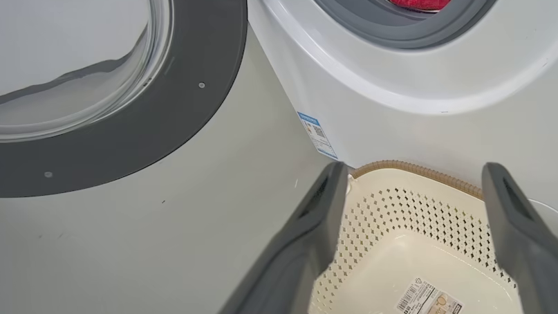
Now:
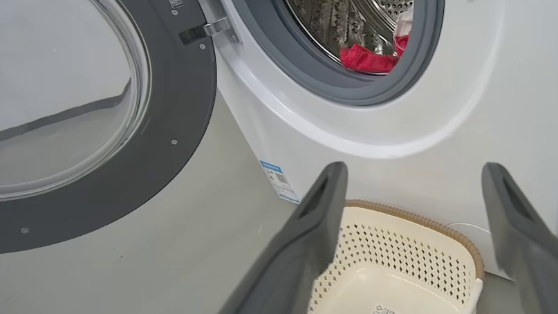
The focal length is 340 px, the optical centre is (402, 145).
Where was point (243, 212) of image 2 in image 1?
[282, 165]
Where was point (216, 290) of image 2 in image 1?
[251, 242]
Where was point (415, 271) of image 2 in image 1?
[460, 245]
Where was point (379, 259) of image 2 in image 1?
[420, 227]
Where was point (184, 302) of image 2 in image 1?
[221, 252]
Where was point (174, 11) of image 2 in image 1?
out of view
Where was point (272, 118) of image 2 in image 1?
[308, 64]
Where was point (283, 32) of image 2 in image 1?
out of view
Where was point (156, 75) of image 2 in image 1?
[178, 7]
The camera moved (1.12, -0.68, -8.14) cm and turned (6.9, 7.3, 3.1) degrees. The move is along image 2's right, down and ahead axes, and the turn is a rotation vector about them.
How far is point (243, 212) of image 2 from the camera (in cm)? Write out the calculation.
In image 1: (282, 165)
Lens distortion: small
Corrected for the turn = (282, 165) rotated by (-6.9, -7.3, -3.1) degrees = (231, 217)
Parallax in x = 231 − 243 = -12 px
Pixels from centre = 231 − 402 = -171 px
Depth = (focal length × move right − pixels from centre × move ahead) ÷ parallax = (340 × 1.12 − (-171) × (-8.14)) ÷ (-12) = (380.8 − 1391.94) ÷ (-12) = -1011.14 ÷ (-12) = 84.3 cm
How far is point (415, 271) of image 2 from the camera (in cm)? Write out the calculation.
In image 1: (460, 245)
Lens distortion: small
Corrected for the turn = (460, 245) rotated by (-6.9, -7.3, -3.1) degrees = (424, 287)
Parallax in y = 287 − 271 = 16 px
Pixels from centre = 287 − 145 = 142 px
Depth = (focal length × move down − pixels from centre × move ahead) ÷ parallax = (340 × (-0.68) − 142 × (-8.14)) ÷ 16 = (-231.2 − (-1155.88)) ÷ 16 = 924.68 ÷ 16 = 57.8 cm
